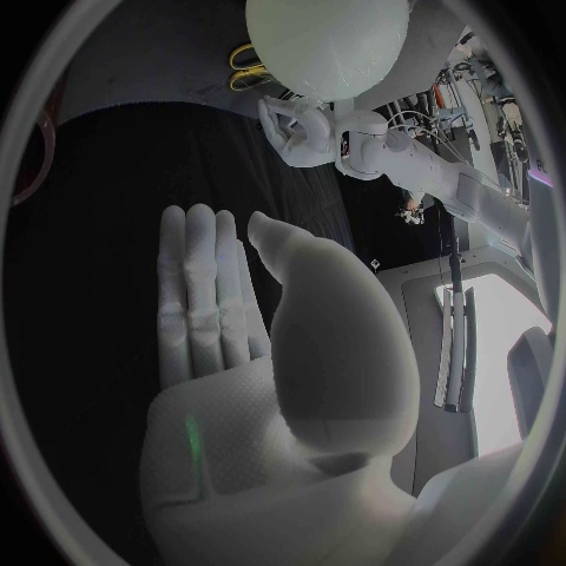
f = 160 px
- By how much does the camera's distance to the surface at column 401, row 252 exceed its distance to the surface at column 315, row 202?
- About 82 cm.
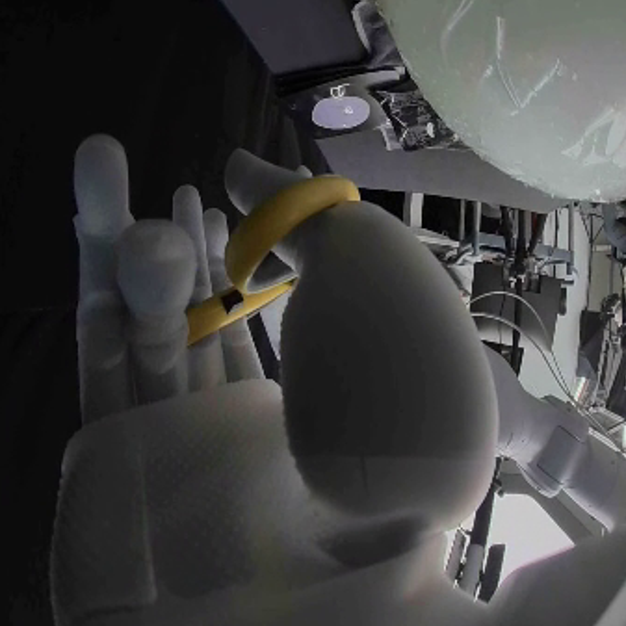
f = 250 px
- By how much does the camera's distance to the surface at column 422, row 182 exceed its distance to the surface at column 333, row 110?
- About 22 cm.
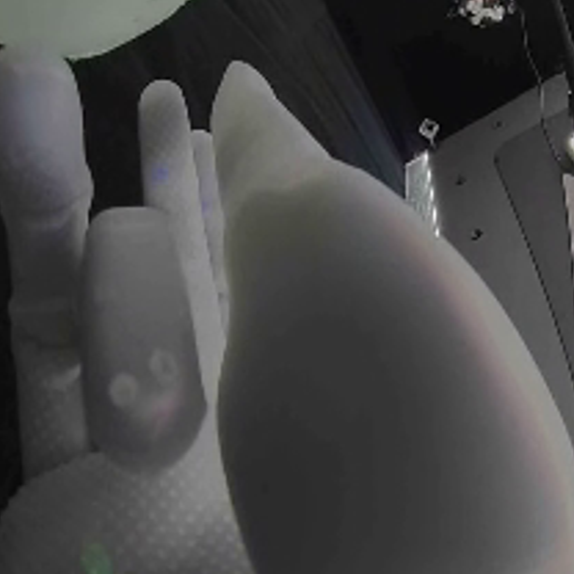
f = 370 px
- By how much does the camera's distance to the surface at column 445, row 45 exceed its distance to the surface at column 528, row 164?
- About 39 cm.
